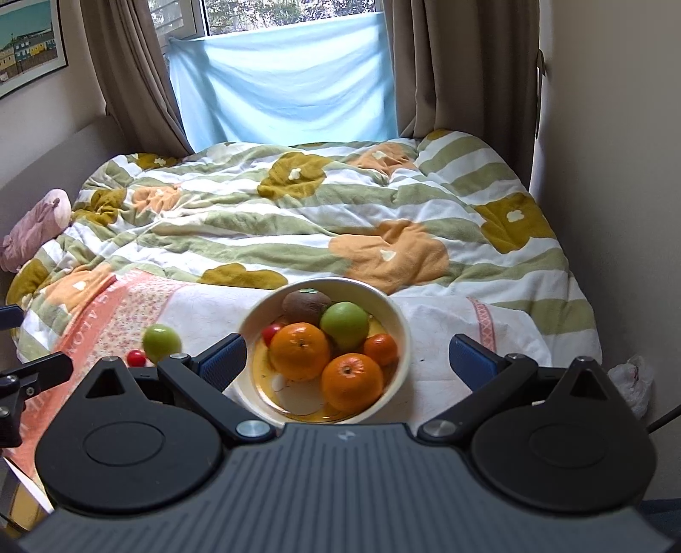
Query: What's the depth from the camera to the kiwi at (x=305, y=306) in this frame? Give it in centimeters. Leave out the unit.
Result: 35.4
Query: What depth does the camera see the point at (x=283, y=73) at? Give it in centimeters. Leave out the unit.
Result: 130.9
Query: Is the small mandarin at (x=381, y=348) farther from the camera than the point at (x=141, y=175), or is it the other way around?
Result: point at (x=141, y=175)
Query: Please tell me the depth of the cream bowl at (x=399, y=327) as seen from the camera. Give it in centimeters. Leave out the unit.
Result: 33.4
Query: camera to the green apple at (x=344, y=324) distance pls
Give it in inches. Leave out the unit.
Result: 12.7
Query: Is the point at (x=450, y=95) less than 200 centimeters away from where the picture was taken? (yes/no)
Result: Yes
